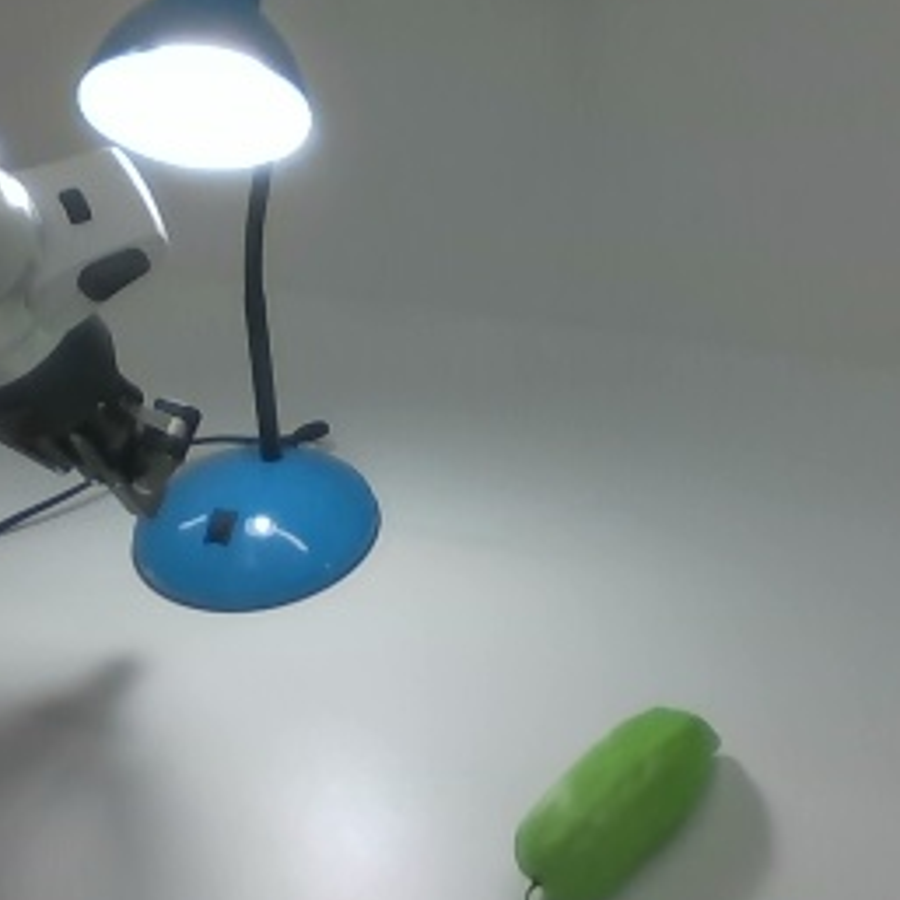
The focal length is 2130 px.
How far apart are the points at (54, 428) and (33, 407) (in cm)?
2.0
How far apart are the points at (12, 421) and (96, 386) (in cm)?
4.1
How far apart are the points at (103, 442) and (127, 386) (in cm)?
3.8
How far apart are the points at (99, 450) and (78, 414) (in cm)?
4.7
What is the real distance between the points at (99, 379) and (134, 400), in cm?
3.2
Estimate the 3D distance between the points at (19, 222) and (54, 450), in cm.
17.1
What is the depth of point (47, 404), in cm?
96.1
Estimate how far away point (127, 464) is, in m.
1.057
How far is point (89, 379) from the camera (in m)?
0.970
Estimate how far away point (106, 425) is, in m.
1.003
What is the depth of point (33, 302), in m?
0.908
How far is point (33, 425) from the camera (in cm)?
97.1
